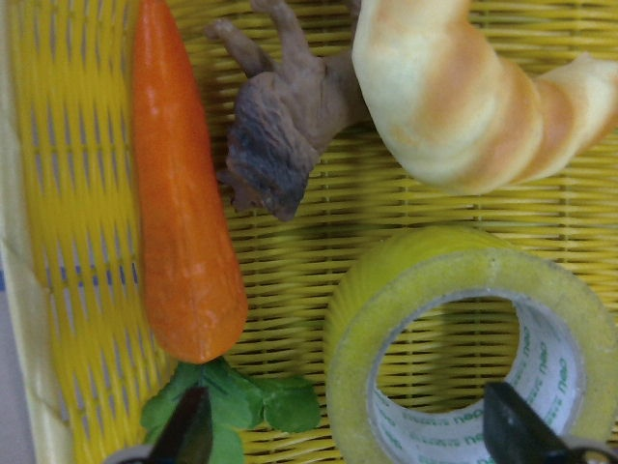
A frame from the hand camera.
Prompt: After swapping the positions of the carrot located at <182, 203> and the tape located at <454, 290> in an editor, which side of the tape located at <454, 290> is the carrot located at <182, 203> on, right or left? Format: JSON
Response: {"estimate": "right"}

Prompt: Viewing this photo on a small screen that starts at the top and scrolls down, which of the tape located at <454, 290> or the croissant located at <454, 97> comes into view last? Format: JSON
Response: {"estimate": "the tape"}

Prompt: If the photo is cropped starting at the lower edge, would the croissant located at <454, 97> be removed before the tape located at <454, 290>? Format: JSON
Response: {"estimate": "no"}

